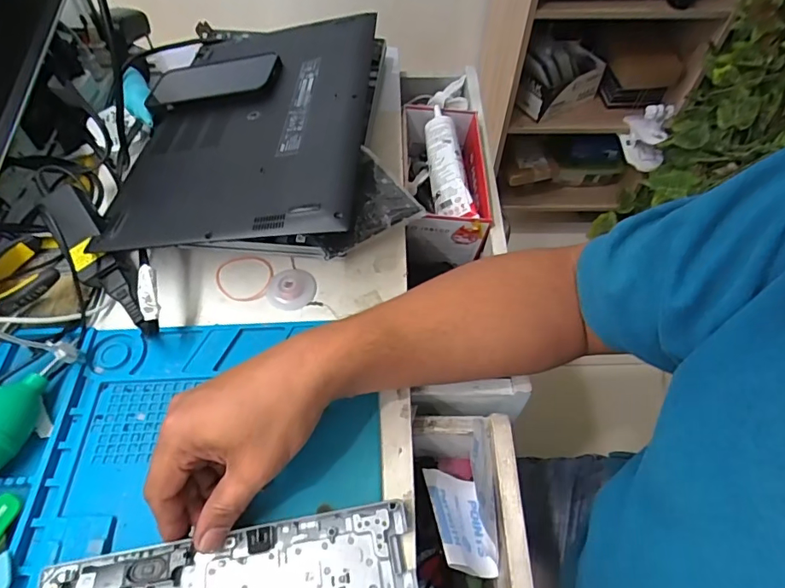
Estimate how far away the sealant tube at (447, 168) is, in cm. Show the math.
Opposite edges: (435, 105), (460, 217)
Physical size: about 13.1 cm
Size in pixels = sqrt((460 - 435)^2 + (217 - 105)^2) = 115 px
Focal length: about 490 px
Depth = focal length * physical size / size in pixels = 490 * 13.1 / 115 = 55.8 cm
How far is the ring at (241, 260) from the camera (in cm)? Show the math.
Opposite edges: (215, 277), (273, 277)
Physical size: about 5.6 cm
Size in pixels = 273 - 215 = 58 px
Depth = focal length * physical size / size in pixels = 490 * 5.6 / 58 = 47.3 cm
